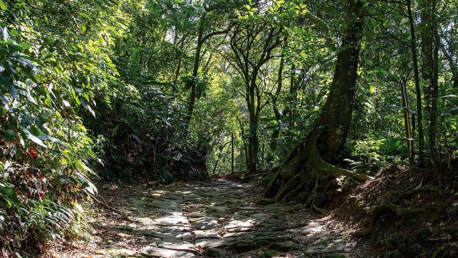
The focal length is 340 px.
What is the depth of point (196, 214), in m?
7.004
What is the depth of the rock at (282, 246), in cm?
448.4
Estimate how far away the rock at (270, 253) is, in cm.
425.8
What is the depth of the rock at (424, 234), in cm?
339.6
